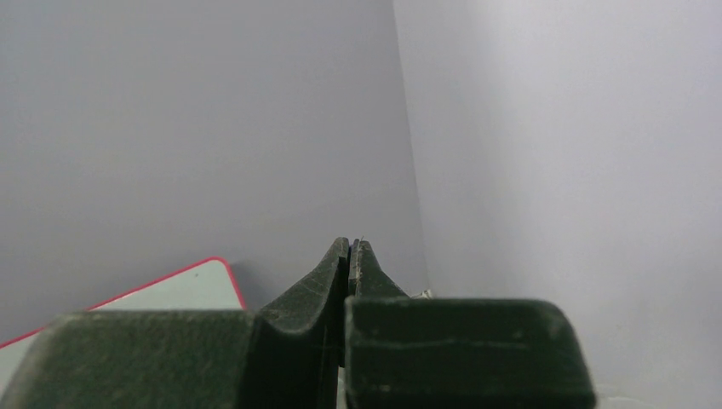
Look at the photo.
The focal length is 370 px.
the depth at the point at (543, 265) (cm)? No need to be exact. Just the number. 43
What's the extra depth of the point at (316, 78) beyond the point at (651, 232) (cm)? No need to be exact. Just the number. 32
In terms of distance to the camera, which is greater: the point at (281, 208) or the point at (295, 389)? point at (281, 208)
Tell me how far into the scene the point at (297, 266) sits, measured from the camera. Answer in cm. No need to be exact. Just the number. 74
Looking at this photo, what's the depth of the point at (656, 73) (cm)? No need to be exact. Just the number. 25
